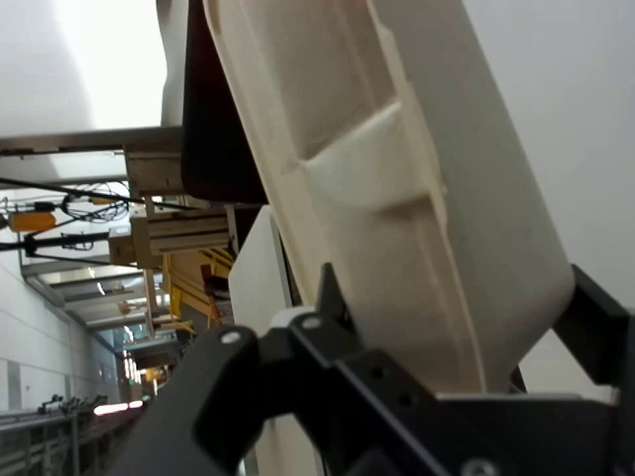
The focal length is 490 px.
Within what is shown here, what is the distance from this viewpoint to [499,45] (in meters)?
0.324

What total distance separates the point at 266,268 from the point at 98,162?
3.335m

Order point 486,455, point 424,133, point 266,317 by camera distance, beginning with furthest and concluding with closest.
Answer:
point 266,317, point 424,133, point 486,455

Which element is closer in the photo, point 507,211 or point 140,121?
point 507,211

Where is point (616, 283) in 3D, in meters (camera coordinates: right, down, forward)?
(0.162, 0.025, 0.252)

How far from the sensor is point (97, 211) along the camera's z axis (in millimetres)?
3944

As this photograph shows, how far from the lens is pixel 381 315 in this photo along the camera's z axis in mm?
130

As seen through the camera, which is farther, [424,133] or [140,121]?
[140,121]

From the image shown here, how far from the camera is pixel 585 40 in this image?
0.259 meters

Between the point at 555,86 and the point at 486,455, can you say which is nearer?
the point at 486,455

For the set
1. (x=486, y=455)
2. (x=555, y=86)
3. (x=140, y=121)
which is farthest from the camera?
(x=140, y=121)

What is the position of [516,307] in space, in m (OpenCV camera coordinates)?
(0.052, 0.018, 0.123)

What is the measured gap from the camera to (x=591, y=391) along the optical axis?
27.3 cm

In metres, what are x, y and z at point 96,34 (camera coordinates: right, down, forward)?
(-0.613, -0.572, 1.416)

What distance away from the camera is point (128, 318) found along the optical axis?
20.107 ft

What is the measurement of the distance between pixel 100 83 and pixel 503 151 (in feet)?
5.694

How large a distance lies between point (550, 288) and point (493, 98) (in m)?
0.055

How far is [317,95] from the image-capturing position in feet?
0.431

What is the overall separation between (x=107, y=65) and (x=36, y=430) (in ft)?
18.289

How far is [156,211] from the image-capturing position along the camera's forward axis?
242.5 centimetres

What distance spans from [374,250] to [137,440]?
0.069 meters

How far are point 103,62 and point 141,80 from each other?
0.129 meters

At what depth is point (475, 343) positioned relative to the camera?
0.381ft
